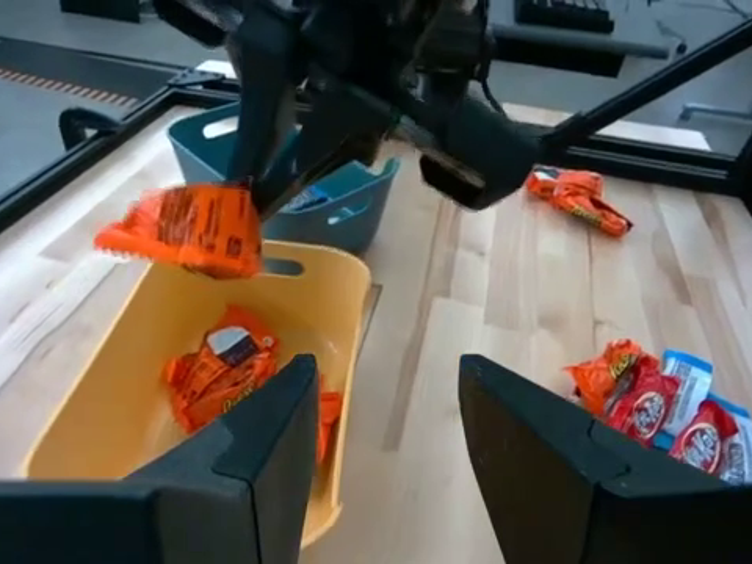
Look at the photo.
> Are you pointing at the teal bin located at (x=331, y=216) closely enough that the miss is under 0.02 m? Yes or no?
No.
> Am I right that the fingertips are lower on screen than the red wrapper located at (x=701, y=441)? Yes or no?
No.
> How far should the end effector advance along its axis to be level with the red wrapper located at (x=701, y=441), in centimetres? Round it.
16 cm.
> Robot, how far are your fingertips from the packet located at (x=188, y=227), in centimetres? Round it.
10 cm.
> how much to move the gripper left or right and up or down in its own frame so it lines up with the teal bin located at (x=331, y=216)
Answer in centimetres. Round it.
Left by 2 cm, down by 3 cm.
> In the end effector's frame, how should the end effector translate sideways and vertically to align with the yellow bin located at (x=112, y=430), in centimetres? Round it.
Left by 14 cm, down by 12 cm.
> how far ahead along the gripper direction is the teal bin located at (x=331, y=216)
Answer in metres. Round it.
0.30 m.
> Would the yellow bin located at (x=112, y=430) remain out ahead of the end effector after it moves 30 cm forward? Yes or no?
No.
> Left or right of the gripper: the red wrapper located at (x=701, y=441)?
Right.
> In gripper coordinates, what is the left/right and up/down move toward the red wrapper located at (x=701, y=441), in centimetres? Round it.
Right by 21 cm, down by 14 cm.
